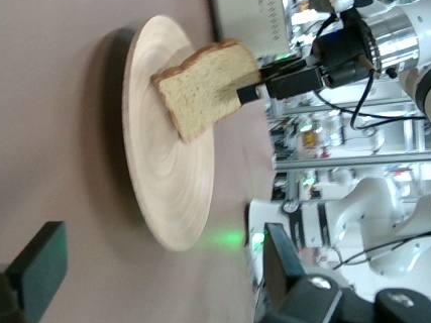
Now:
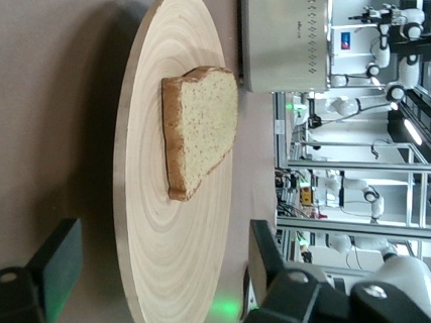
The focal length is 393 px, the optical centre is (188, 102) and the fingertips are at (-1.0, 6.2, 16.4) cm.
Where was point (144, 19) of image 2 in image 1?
[130, 48]
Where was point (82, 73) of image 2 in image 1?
[97, 87]
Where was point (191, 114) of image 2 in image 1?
[179, 94]
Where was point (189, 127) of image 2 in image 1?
[179, 103]
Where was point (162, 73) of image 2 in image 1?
[148, 74]
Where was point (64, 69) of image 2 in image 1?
[86, 88]
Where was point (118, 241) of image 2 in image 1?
[134, 188]
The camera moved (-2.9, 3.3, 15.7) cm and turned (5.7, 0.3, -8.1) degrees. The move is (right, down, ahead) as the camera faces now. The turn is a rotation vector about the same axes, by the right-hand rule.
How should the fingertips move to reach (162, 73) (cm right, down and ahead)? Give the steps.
Same point in image 1: (148, 74)
Lens distortion: small
Corrected for the turn = (148, 74) rotated by (-5.7, -0.3, 8.1) degrees = (148, 108)
Disparity in y = 108 - 73 = 35 px
Pixels from centre = 108 - 102 = 6 px
Depth = (focal length × move down - pixels from centre × move ahead) / disparity = (393 × 3.3 - 6 × 15.7) / 35 = (1296.9 - 94.2) / 35 = 1202.7 / 35 = 34.4 cm
Right of the camera = (x - centre x) × depth / focal length = (162 - 188) × 34.4 / 393 = -2.3 cm
Down from the camera = (y - centre y) × depth / focal length = (73 - 102) × 34.4 / 393 = -2.5 cm
From the fingertips = (right, down, depth) - fingertips = (-2.3, -2.5, 34.4) - (-1.0, 6.2, 16.4) = (-1.3, -8.7, 18.0) cm
Between the fingers? no
